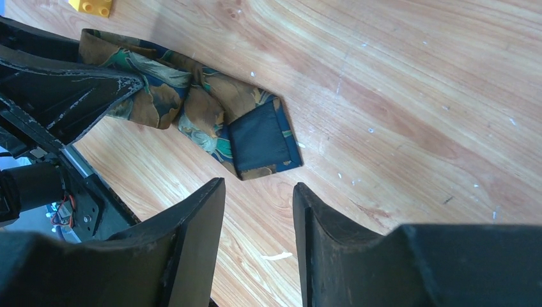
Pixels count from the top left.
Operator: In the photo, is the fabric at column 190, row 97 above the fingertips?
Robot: Yes.
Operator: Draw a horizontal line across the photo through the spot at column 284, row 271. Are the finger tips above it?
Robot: Yes.
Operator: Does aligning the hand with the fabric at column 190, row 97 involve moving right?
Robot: No.
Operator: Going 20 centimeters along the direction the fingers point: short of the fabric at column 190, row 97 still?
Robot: No.
